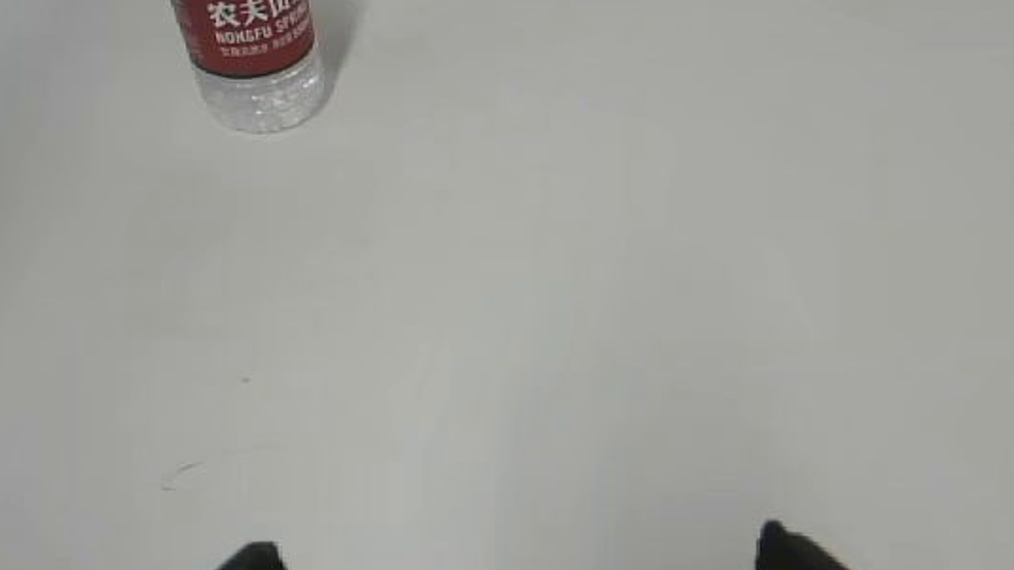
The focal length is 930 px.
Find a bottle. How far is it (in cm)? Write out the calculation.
Pixel: (245, 25)
Edge pixels: (191, 62), (313, 31)
Apparent size = sqrt((313 - 191)^2 + (62 - 31)^2) = 126 px
Physical size ≈ 6.1 cm
Distance from the camera = focal length * physical size / apparent size = 930 * 6.1 / 126 = 45.0 cm
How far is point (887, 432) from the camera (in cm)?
39.2
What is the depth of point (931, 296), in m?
0.435
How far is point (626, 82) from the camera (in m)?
0.524
